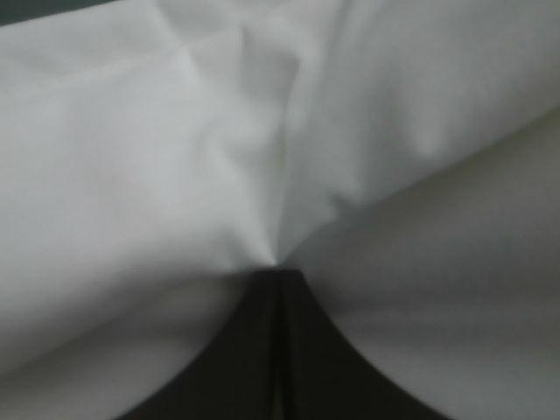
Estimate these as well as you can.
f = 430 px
the spot at pixel x=29, y=179 depth from viewpoint: 0.115m
the spot at pixel x=93, y=221 z distance from camera: 0.116m
the spot at pixel x=180, y=262 camera range: 0.120m
the spot at pixel x=473, y=209 camera range: 0.142m
